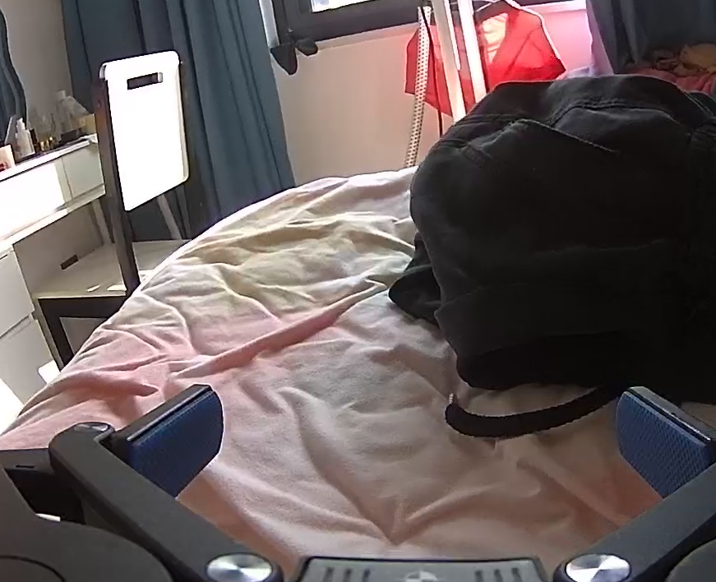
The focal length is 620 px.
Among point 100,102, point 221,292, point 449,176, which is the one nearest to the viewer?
point 449,176

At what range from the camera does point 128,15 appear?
74.33 inches

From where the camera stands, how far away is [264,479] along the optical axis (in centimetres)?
33.0

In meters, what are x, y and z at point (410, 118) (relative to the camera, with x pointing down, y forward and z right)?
(-0.535, 1.860, 0.159)

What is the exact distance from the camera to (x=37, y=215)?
1.36 m

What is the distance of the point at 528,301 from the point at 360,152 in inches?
65.47

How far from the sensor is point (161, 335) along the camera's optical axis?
532mm

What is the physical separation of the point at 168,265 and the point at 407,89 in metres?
1.08

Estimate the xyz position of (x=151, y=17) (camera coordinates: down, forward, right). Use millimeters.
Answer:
(-911, 1869, -726)

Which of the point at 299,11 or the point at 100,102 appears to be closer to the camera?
the point at 100,102

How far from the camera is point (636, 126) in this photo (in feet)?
1.07

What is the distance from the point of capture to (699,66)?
55.20 inches

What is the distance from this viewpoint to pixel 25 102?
66.96 inches

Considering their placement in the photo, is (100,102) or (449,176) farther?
(100,102)

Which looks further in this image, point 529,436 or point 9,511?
point 529,436

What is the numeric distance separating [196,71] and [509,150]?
172.5cm

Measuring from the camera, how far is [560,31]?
5.240 ft

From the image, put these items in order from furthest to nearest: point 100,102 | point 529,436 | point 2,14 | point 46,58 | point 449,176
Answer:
1. point 46,58
2. point 2,14
3. point 100,102
4. point 449,176
5. point 529,436

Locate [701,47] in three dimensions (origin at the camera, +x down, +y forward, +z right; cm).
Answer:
(-67.7, 142.8, 95.4)

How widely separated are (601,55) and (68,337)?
169.0cm

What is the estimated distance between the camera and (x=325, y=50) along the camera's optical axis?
6.080 ft

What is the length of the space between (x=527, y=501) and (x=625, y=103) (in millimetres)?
255

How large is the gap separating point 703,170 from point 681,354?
0.349ft
